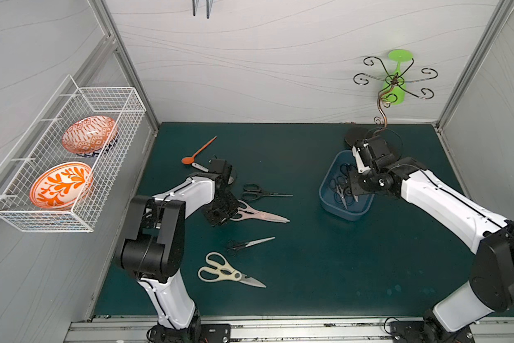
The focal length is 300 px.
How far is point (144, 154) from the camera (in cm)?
119.0
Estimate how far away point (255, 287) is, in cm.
83.4
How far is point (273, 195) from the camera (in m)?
1.024
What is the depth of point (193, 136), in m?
1.194
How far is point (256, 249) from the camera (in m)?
0.911
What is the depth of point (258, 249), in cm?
91.4
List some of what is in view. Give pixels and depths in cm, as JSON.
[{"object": "large black handled scissors", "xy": [252, 192], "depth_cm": 103.0}, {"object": "aluminium base rail", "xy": [85, 340], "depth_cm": 76.3}, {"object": "orange wooden spoon", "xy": [190, 160], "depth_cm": 111.7}, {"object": "small black scissors front", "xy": [233, 247], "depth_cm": 90.5}, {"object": "copper hook stand rod", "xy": [390, 92], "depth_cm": 95.3}, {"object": "white wire basket", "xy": [62, 175], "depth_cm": 64.7}]
